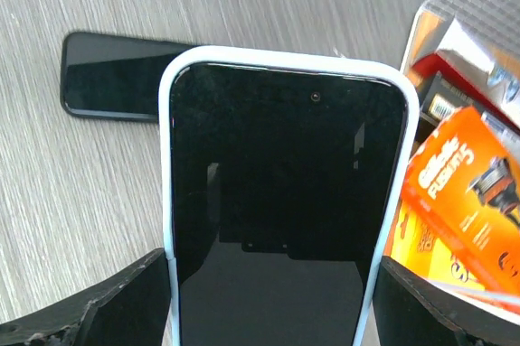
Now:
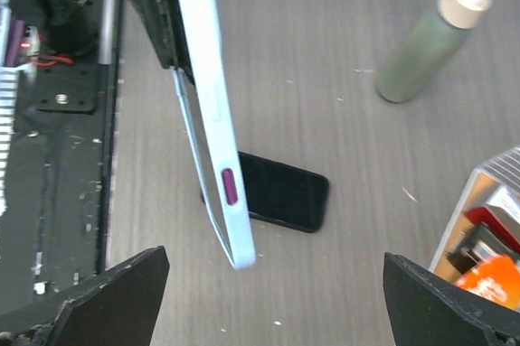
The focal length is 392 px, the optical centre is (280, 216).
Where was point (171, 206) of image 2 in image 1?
[24, 128]
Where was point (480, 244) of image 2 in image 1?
[437, 100]
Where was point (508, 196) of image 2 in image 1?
[463, 34]
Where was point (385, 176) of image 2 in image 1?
[309, 37]
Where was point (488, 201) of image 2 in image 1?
[440, 46]
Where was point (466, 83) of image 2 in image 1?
out of view
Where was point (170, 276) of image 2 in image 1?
[50, 223]
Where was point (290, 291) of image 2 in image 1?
hidden
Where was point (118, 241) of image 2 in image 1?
out of view
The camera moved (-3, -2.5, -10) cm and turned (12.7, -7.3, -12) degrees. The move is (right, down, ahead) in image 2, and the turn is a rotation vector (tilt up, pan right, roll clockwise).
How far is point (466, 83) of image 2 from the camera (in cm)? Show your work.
Match in image 1: out of view, so can't triangulate
Depth: about 57.9 cm
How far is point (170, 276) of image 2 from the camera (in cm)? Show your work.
Match in image 1: (50, 223)
Lens distortion: small
Without the rotation = (50, 223) rotated by (-12.7, 7.3, 12) degrees = (104, 267)
Parallax in x = 104 - 170 = -66 px
Pixels from centre = 104 - 280 = -176 px
Depth = (focal length * move right - pixels from centre * move ahead) / parallax = (392 * (-3) - (-176) * (-10)) / (-66) = (-1176 - 1760) / (-66) = -2936 / (-66) = 44.5 cm
